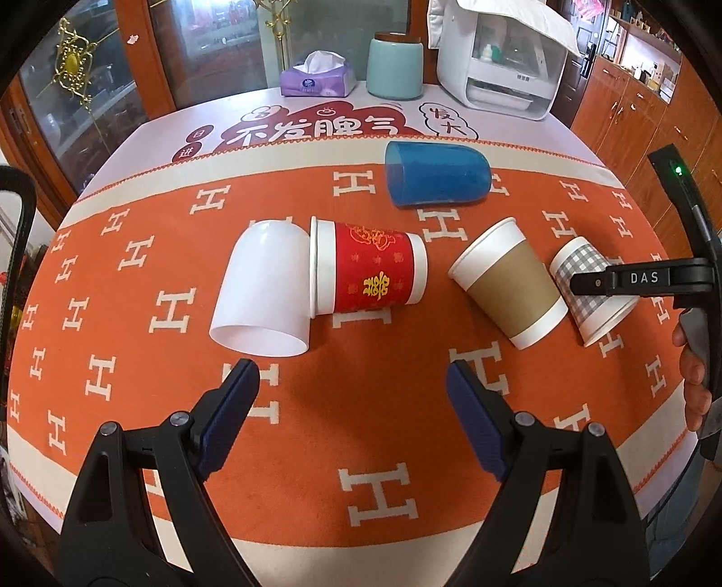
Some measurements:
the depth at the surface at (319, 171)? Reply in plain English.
31.2 cm from the camera.

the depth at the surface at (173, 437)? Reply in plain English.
6.0 cm from the camera.

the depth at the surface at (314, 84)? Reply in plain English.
42.7 cm from the camera.

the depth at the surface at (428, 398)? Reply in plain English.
18.1 cm from the camera.

